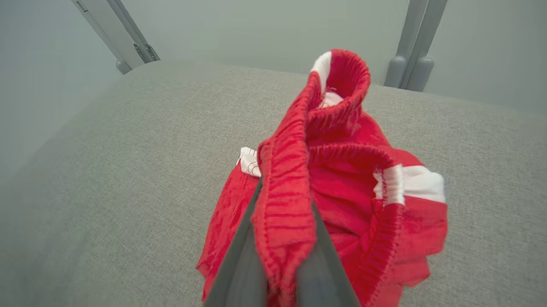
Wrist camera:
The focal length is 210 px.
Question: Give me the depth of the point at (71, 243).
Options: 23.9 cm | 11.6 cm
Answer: 23.9 cm

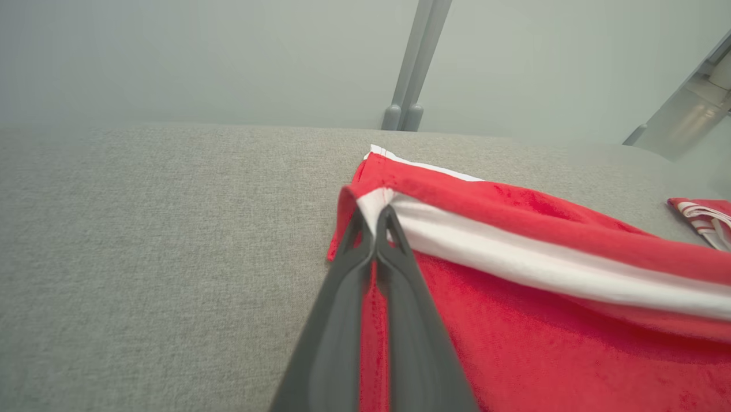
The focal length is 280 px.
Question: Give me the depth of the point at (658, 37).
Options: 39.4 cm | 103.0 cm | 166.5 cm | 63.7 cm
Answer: 63.7 cm

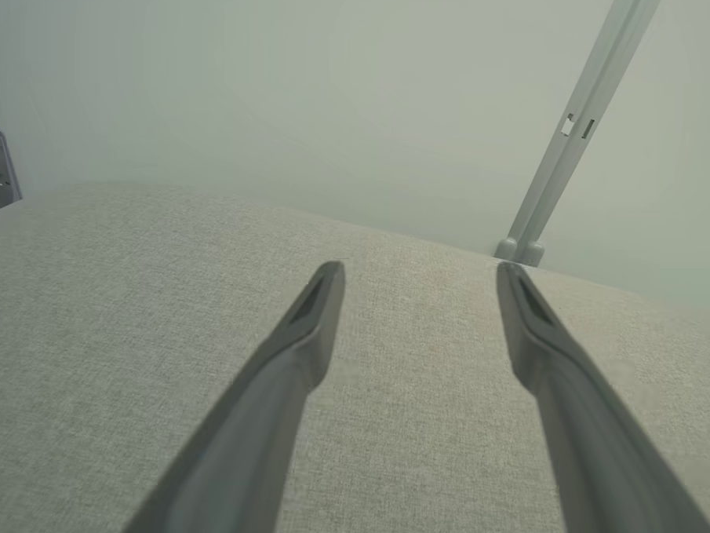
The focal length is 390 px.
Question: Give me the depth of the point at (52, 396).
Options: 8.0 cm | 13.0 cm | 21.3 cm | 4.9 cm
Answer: 21.3 cm

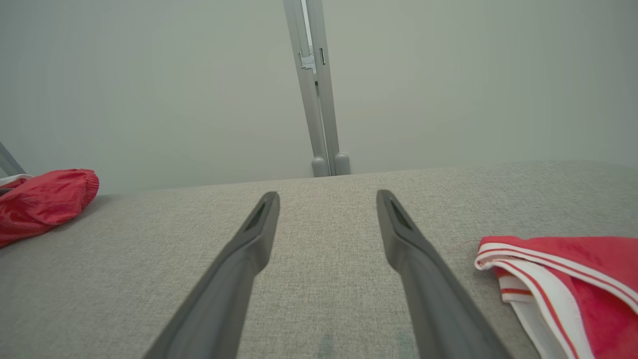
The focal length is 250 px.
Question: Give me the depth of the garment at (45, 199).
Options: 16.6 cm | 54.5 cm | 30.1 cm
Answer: 30.1 cm

